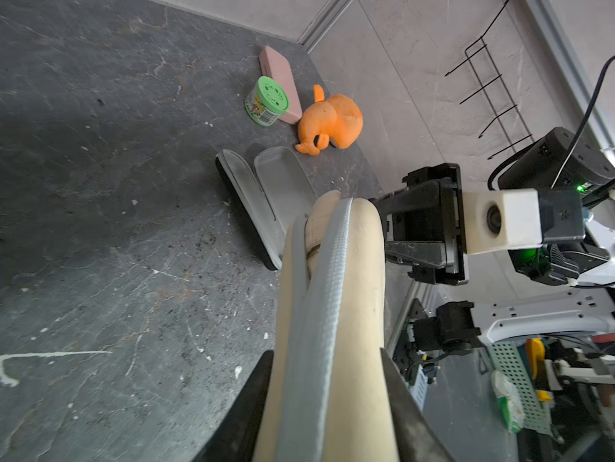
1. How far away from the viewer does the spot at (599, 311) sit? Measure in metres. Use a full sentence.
From where the picture was taken, the spot at (599, 311) is about 0.365 m away.
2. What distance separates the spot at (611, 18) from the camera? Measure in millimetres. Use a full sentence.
The camera is separated from the spot at (611, 18) by 452 mm.
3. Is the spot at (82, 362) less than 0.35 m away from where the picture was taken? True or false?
True
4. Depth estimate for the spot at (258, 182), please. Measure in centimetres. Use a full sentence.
The distance from the camera to the spot at (258, 182) is 43.0 cm.
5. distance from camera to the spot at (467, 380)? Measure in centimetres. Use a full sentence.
The spot at (467, 380) has a depth from the camera of 70.0 cm.
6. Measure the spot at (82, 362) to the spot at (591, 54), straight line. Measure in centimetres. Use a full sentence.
Measured point to point, the spot at (82, 362) and the spot at (591, 54) are 93.0 cm apart.
